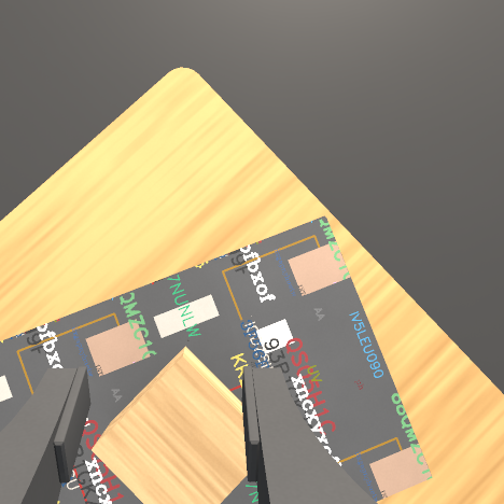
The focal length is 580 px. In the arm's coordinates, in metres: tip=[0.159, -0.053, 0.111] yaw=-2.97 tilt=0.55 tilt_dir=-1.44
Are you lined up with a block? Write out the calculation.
Block: at (178, 437)
Where the gripper would land: (181, 342)
Offset right in the picture ≈ 0.001 m
Offset up in the picture ≈ -0.031 m
Picture right, in the arm's axes = (cos(yaw), sin(yaw)) = (cos(-2.97), sin(-2.97)) = (-0.985, -0.171)
Picture up, in the arm's axes = (-sin(yaw), cos(yaw)) = (0.171, -0.985)
Move = offset right * picture right + offset up * picture up = 0.001 * (-0.985, -0.171) + (-0.031) * (0.171, -0.985) = (-0.006, 0.030) m
Goal = tip + move = (0.159, -0.053) + (-0.006, 0.030) = (0.153, -0.023) m
Distance to move = sqrt((-0.006)^2 + 0.030^2) = 0.031 m
Lined up (within 0.02 m)? 0.031 >= 0.02, so no
